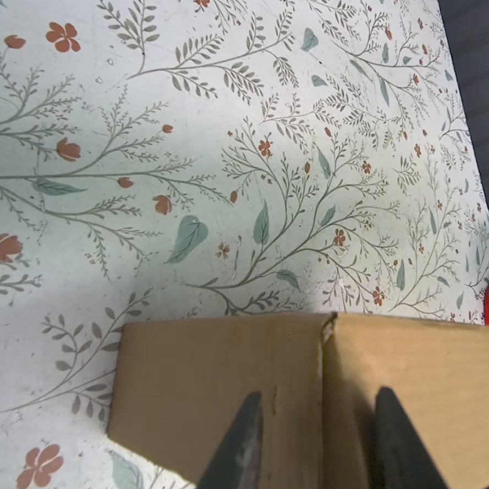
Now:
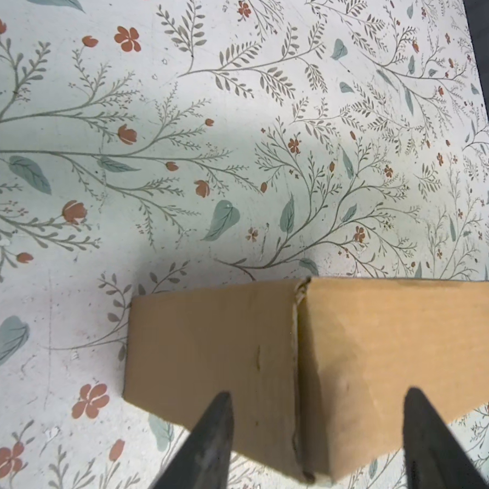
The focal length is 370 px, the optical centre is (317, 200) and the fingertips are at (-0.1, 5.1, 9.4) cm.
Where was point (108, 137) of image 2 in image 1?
[45, 154]
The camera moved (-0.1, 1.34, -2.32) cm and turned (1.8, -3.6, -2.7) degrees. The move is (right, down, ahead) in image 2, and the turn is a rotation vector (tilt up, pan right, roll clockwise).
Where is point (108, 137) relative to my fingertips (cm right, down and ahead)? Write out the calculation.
Same point in image 1: (45, 154)
Lens distortion: small
Without the rotation = (45, 154) rotated by (-1.8, 3.6, 2.7) degrees = (82, 156)
Shift in x = 82 − 108 = -26 px
Pixels from centre = 82 − 317 = -235 px
Depth = (focal length × move right − pixels from centre × move ahead) ÷ shift = (370 × (-0.1) − (-235) × (-2.32)) ÷ (-26) = (-37 − 545.2) ÷ (-26) = -582.2 ÷ (-26) = 22.4 cm
Right of the camera ≈ -12.7 cm
Down from the camera ≈ -3.6 cm
From the fingertips = (right, down, depth) − fingertips = (-12.7, -3.6, 22.4) − (-0.1, 5.1, 9.4) = (-12.6, -8.7, 13.0) cm
Between the fingers? no
